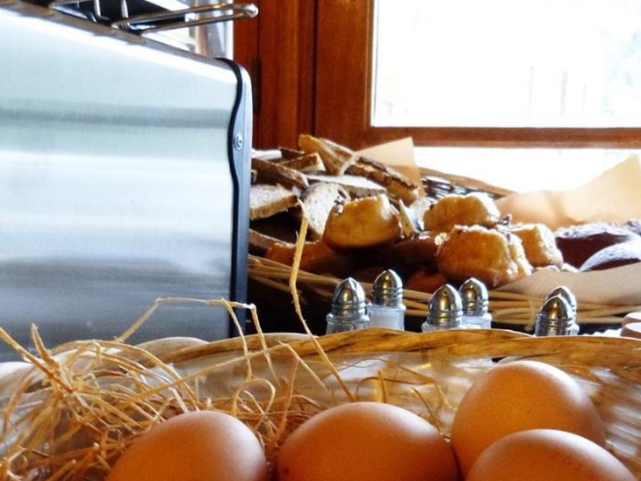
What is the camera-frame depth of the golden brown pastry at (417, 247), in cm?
77.7
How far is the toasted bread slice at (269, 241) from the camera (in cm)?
79.0
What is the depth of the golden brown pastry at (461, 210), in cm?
86.5
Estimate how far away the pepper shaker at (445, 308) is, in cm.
51.6
